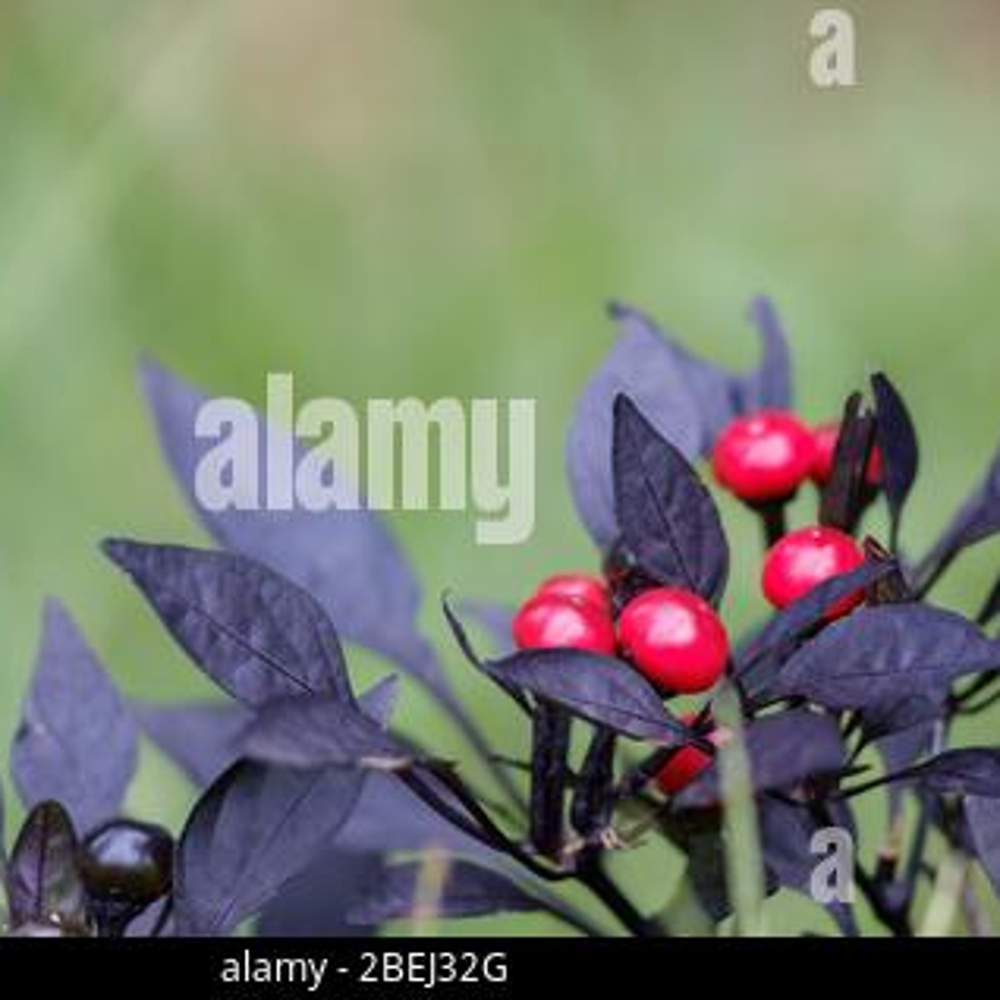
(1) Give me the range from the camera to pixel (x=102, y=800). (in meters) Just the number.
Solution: 0.399
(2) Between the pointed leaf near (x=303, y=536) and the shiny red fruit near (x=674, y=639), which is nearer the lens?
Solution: shiny red fruit
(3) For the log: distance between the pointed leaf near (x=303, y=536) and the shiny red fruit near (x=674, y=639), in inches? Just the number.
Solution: 3.0
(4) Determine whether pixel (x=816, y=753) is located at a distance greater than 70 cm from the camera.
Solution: No
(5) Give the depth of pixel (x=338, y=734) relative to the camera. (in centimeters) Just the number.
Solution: 34.2
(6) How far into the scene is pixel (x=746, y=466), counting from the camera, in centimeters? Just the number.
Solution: 40.7
